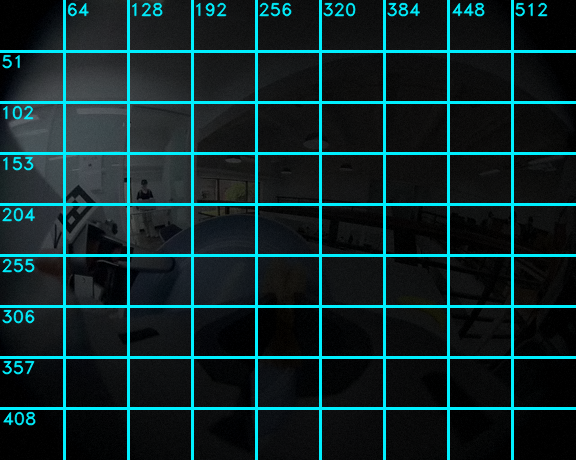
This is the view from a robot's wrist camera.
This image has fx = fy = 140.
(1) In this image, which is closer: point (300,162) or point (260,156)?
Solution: Point (260,156).
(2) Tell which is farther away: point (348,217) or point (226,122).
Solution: Point (226,122).
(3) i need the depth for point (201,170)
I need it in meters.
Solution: 4.50 m.
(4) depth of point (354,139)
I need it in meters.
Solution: 4.88 m.
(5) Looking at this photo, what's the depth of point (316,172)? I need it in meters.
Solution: 6.63 m.
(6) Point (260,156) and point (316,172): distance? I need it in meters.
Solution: 3.06 m.
